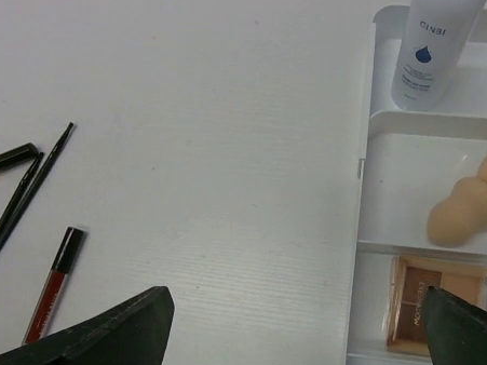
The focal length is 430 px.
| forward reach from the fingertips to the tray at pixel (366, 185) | 176 mm |
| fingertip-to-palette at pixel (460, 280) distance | 194 mm |
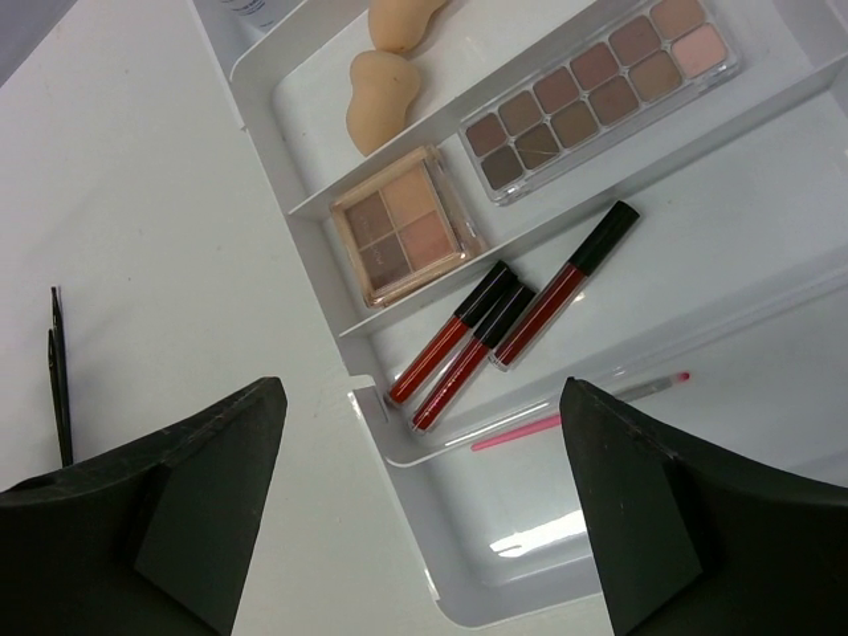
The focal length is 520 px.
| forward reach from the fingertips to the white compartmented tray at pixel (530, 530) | 15 mm |
